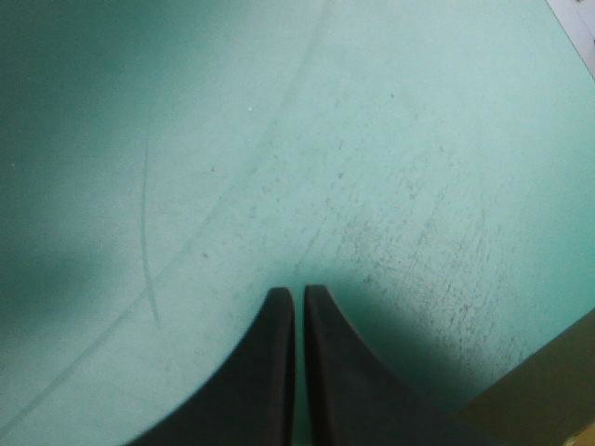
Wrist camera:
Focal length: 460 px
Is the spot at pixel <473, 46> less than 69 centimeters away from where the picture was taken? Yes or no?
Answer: yes
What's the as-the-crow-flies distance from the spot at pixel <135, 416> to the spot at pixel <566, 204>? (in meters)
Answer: About 0.442 meters apart.
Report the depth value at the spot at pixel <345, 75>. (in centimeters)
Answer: 32.9 centimeters from the camera.
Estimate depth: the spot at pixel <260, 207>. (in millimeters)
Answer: Roughly 285 millimeters.
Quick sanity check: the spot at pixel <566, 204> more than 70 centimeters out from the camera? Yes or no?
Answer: no
